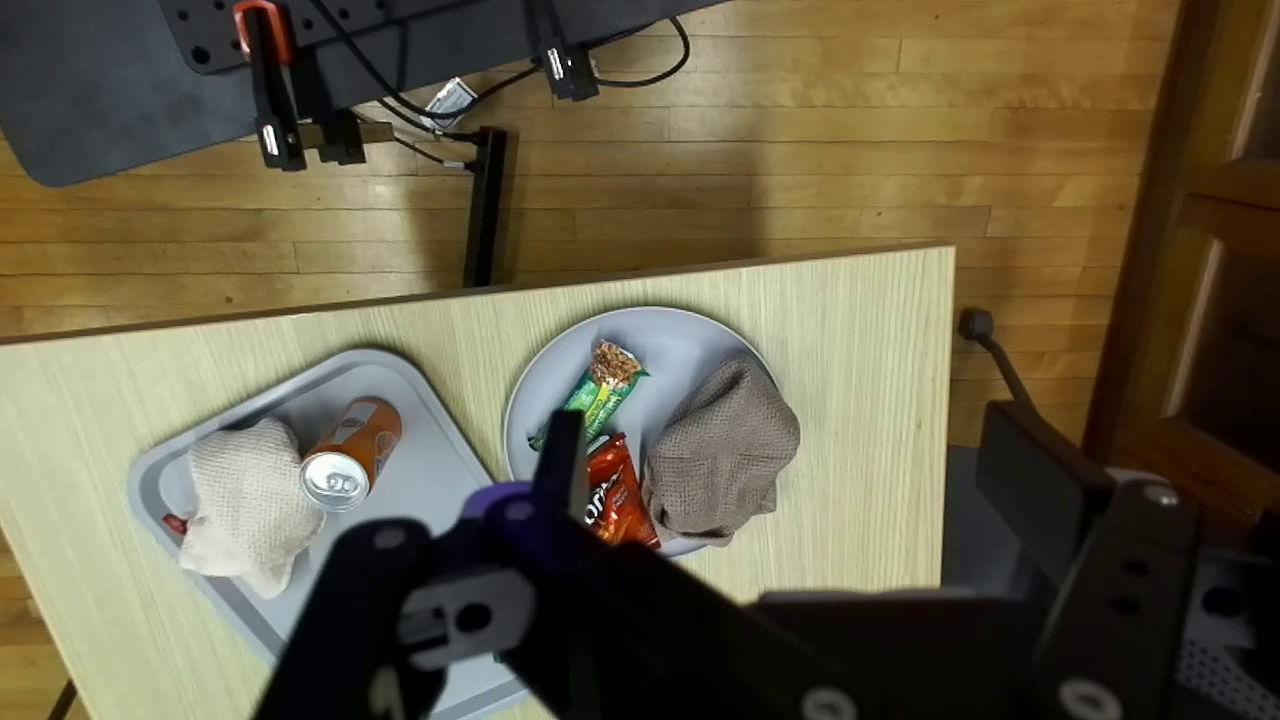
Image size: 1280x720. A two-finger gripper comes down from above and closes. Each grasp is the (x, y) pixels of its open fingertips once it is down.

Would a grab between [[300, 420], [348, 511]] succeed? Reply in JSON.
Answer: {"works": true}

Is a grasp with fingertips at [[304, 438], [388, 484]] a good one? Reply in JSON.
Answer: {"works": true}

